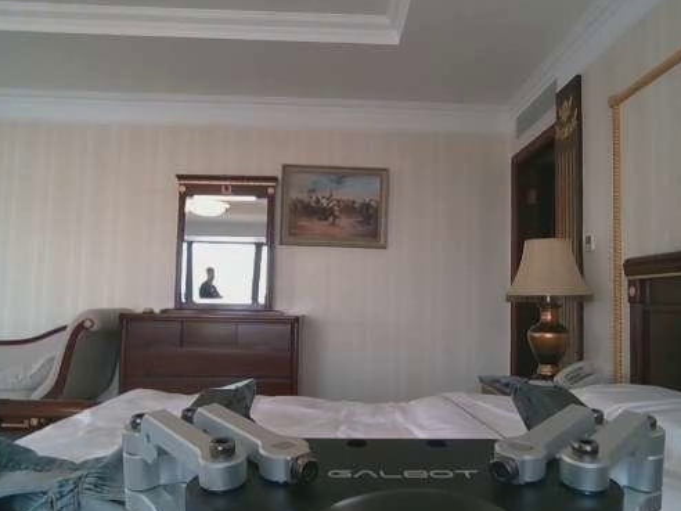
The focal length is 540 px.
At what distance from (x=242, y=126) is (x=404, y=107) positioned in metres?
1.246

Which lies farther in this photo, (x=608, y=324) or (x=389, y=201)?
(x=389, y=201)

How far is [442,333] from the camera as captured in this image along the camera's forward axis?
159.09 inches

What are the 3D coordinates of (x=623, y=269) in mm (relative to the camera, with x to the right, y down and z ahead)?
(1241, 61, 2322)

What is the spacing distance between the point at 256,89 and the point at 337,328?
1.838 m

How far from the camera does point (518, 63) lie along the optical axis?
11.256 feet

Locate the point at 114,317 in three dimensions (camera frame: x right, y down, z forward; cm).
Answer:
(-145.3, 40.3, 351.7)

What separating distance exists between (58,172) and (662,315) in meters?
4.019

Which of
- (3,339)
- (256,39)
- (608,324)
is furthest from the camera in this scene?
(3,339)

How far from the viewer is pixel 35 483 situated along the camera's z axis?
61.6 centimetres

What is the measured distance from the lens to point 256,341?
11.673ft

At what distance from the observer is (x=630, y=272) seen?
2.278 metres

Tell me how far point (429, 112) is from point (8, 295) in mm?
3419

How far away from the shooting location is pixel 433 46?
3254mm

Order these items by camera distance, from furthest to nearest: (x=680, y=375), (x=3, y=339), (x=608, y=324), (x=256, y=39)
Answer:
(x=3, y=339) → (x=256, y=39) → (x=608, y=324) → (x=680, y=375)

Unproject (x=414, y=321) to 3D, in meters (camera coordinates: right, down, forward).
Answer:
(0.559, 0.500, 4.047)

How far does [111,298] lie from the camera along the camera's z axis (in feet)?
13.206

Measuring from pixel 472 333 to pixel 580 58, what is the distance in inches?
79.44

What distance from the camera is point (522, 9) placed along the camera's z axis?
2.812m

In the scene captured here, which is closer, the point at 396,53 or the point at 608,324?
the point at 608,324

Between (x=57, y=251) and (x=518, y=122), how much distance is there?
355.8 cm

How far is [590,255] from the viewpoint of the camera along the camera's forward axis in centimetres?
279.6

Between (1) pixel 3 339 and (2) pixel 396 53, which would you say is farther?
(1) pixel 3 339
